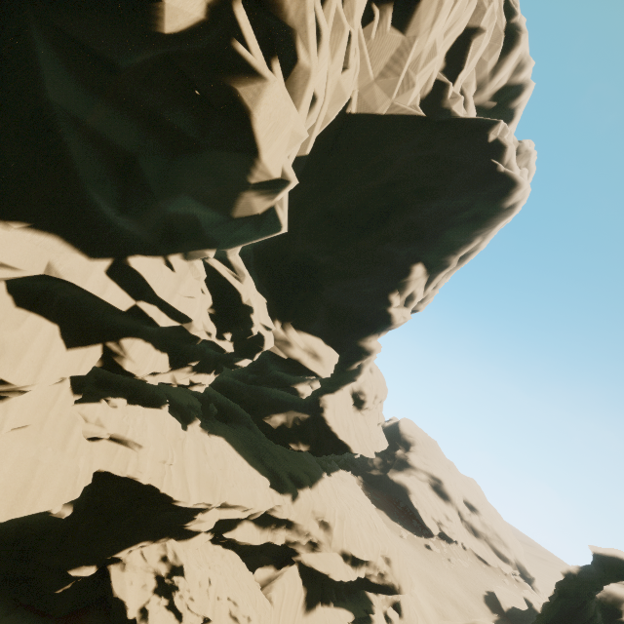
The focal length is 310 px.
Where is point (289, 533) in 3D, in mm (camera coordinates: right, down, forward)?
(-1849, 17896, 25172)

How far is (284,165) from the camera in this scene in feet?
24.5

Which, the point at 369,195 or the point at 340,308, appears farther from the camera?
the point at 340,308

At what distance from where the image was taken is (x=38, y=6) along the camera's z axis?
470cm

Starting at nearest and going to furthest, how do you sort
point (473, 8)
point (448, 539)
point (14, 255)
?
point (14, 255) → point (473, 8) → point (448, 539)

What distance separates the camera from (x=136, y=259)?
9109 millimetres

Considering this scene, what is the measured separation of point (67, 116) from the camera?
604 cm

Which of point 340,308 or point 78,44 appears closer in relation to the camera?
point 78,44

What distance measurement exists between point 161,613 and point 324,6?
77.7 ft

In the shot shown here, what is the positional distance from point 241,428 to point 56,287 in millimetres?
27151

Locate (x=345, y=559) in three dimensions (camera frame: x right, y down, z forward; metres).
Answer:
(2.90, 21.31, 26.91)

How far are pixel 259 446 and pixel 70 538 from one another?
17.8 m

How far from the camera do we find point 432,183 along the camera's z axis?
20828 mm

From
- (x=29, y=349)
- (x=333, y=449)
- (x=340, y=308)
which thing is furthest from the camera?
(x=333, y=449)

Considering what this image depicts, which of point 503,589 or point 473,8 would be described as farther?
point 503,589

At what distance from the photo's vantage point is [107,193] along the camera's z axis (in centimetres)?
702

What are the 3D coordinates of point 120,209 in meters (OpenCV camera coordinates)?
(-4.50, -2.42, 7.34)

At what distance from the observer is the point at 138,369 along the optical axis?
11.5 metres

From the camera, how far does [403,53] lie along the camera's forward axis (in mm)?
14688

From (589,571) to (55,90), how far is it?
150ft

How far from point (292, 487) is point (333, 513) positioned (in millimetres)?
5305

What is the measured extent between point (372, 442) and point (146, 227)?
29951mm

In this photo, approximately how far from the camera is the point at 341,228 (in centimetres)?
2131
